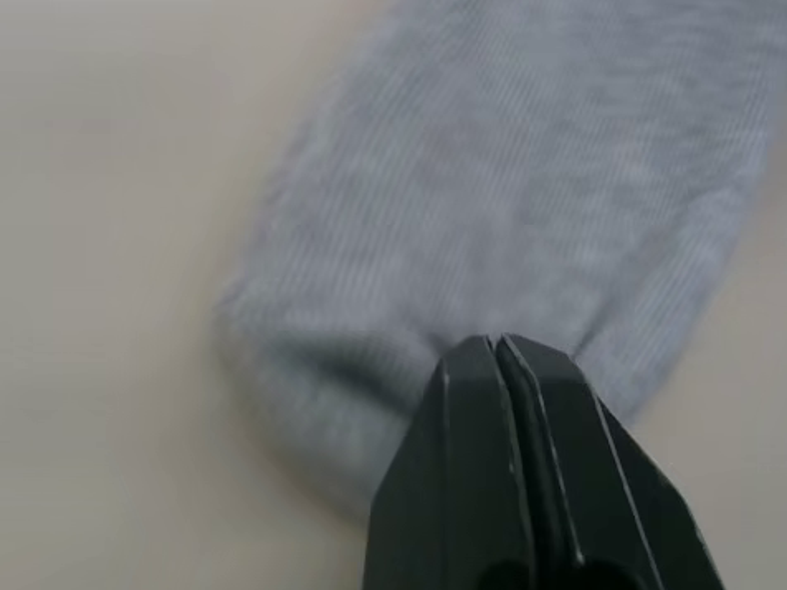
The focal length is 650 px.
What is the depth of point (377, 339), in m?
0.087
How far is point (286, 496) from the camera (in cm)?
8.5
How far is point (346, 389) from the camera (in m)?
0.085
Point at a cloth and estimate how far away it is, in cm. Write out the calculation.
Location: (531, 162)
Endpoints: (332, 84), (727, 259)
Size in the image = sqrt((727 - 332)^2 + (259 - 84)^2) = 432 px
True size ≈ 6.8 cm
Depth = focal length * true size / size in the image = 650 * 6.8 / 432 = 10.2 cm
